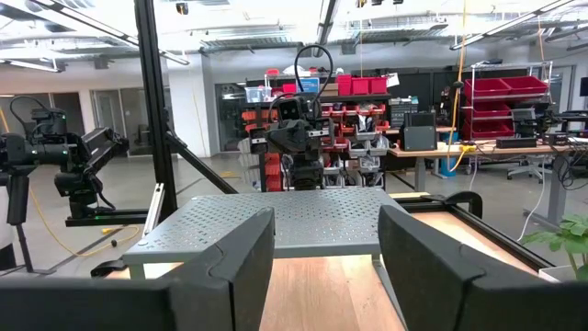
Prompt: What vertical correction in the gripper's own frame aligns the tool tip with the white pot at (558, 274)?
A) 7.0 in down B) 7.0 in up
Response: A) 7.0 in down

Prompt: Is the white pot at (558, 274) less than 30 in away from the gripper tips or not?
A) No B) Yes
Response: B) Yes

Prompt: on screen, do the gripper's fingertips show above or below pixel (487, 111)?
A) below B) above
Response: A) below

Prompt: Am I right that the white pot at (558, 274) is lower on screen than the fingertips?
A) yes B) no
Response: A) yes

